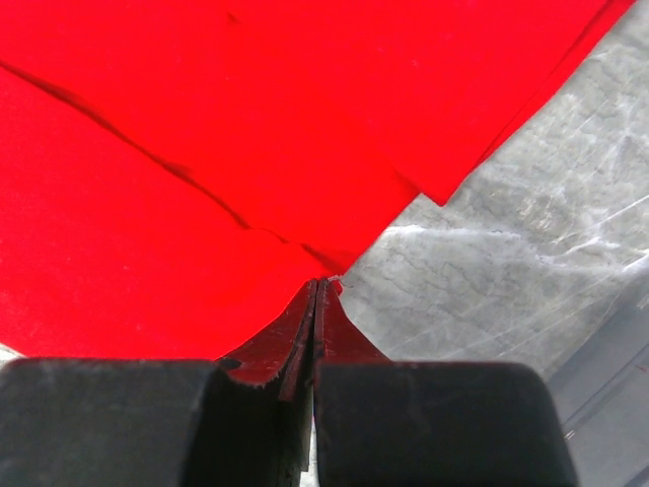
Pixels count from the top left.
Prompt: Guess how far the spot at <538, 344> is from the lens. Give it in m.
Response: around 0.18 m

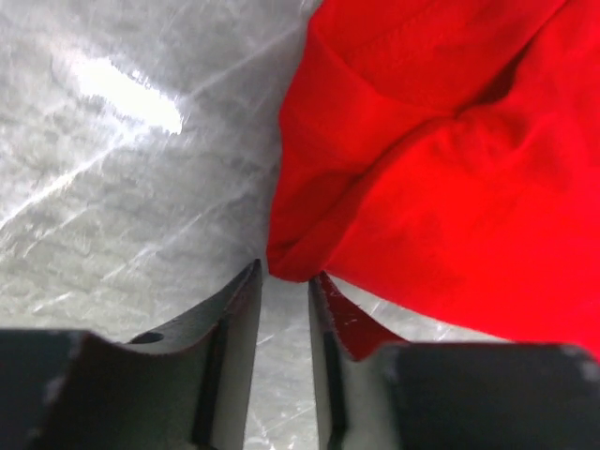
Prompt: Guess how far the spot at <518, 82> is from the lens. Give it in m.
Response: around 0.11 m

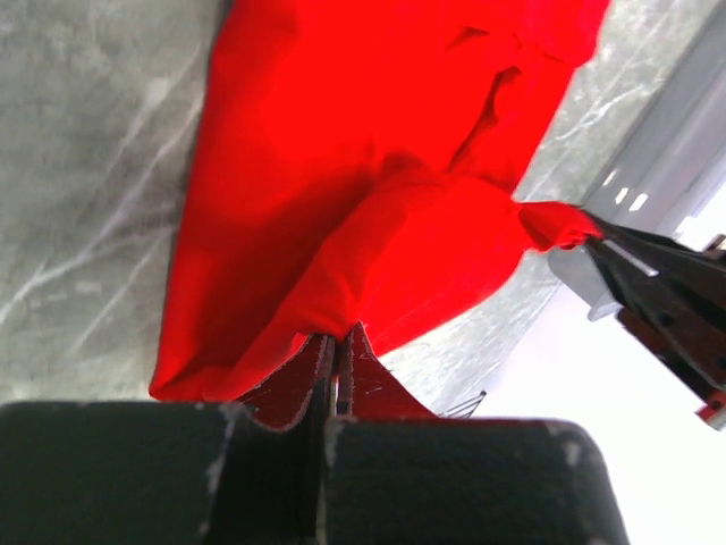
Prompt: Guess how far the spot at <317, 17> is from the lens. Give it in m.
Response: around 0.14 m

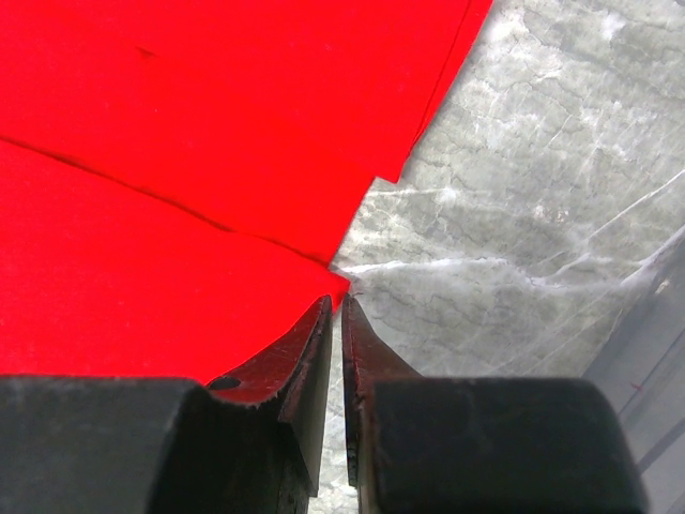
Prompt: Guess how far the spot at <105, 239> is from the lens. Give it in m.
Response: around 0.17 m

